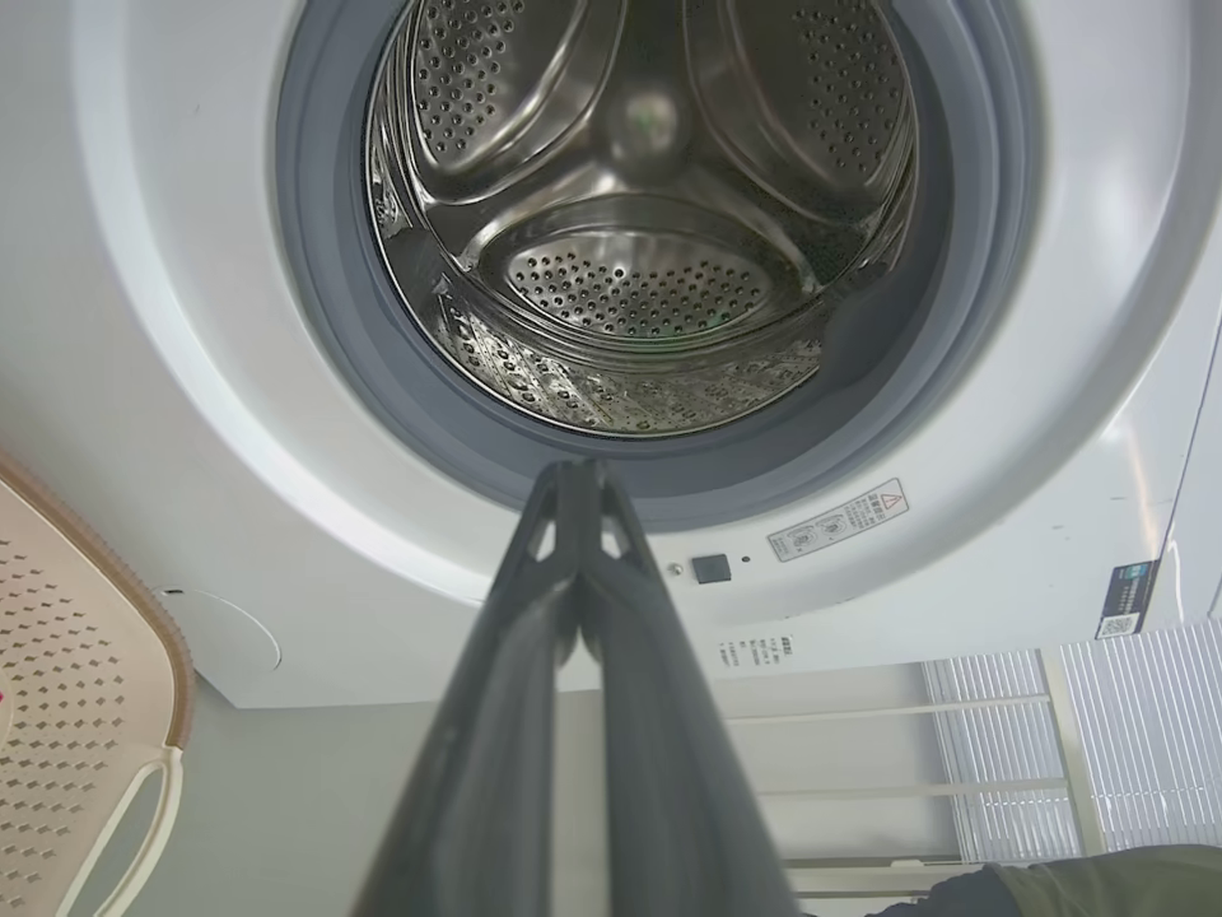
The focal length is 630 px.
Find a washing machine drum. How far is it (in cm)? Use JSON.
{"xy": [624, 282], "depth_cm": 72.2}
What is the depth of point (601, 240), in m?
0.694
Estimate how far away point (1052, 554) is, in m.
0.345
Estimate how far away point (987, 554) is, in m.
0.350
